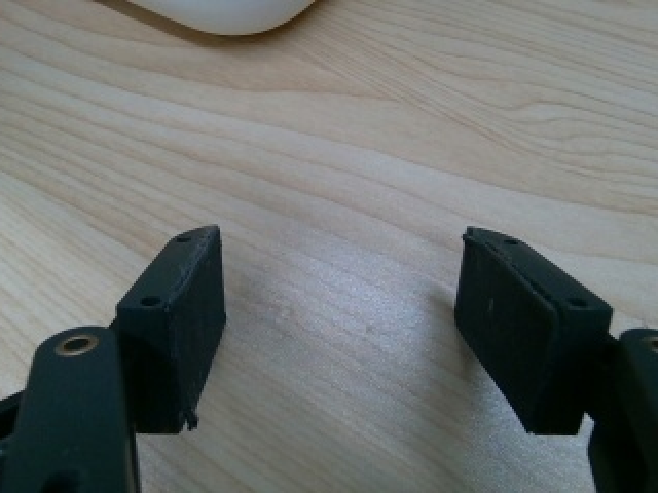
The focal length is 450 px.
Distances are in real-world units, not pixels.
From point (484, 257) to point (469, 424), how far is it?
0.04 meters

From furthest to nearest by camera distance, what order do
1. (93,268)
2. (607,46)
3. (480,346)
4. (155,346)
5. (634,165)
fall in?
(607,46)
(634,165)
(93,268)
(480,346)
(155,346)

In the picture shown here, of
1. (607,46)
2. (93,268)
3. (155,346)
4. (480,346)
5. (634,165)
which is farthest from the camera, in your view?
(607,46)

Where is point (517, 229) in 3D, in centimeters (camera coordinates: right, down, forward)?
(5.0, -0.5, 12.1)

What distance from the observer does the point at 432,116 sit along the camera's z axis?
140 mm

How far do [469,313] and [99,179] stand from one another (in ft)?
0.34

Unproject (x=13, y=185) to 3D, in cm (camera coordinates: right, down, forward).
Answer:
(-8.9, -1.7, 12.0)

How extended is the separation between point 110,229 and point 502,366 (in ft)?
0.32

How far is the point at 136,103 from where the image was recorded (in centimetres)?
13.8

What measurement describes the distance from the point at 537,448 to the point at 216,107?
0.12 meters

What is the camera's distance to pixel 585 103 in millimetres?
146

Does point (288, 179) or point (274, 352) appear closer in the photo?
point (274, 352)

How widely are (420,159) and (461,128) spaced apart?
0.74 inches

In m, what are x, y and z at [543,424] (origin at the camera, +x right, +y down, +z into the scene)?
(0.031, 0.026, 0.066)

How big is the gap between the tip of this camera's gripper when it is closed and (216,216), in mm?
37

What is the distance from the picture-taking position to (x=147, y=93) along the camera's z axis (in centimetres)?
14.0

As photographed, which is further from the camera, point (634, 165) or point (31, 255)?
point (634, 165)

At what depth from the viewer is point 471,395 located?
100mm

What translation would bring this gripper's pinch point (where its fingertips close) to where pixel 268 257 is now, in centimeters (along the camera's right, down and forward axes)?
(-1.8, -0.4, 0.1)

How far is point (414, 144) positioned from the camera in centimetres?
13.4

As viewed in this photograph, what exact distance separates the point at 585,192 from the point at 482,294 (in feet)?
0.22

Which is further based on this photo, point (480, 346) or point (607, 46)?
point (607, 46)

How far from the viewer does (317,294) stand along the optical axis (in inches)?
4.30

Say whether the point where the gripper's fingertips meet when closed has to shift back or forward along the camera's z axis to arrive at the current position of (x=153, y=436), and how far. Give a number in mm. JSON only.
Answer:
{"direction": "back", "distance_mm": 21}

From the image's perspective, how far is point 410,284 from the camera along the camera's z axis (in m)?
0.11

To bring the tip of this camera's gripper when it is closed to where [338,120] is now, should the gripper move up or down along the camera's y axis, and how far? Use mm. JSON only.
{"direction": "up", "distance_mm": 45}

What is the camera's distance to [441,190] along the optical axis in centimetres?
12.6
